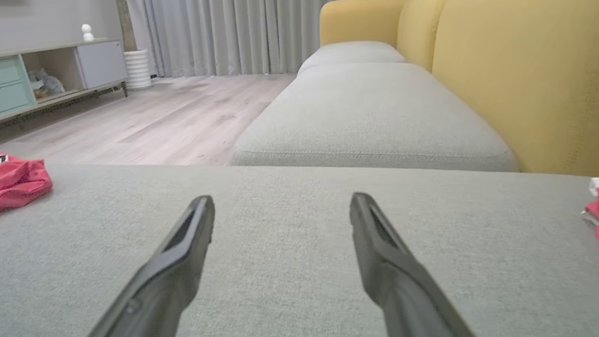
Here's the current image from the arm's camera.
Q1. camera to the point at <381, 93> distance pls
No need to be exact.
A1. roughly 92 cm

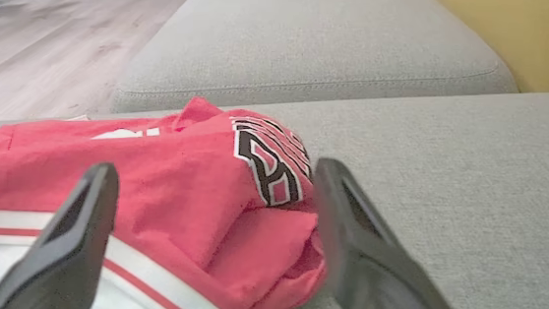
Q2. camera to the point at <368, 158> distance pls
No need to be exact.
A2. roughly 36 cm

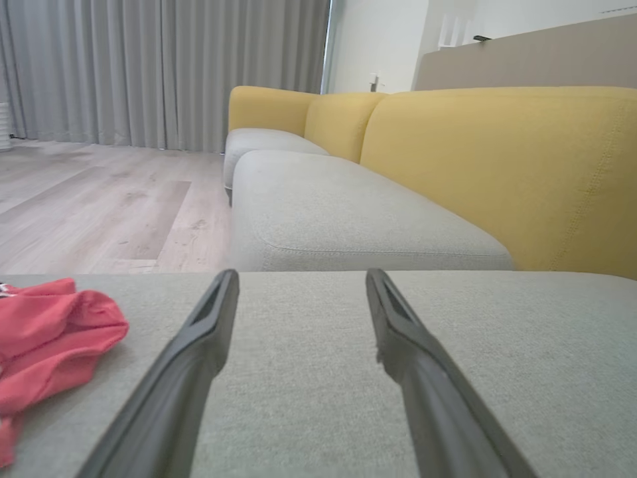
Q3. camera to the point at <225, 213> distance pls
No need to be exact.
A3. roughly 165 cm

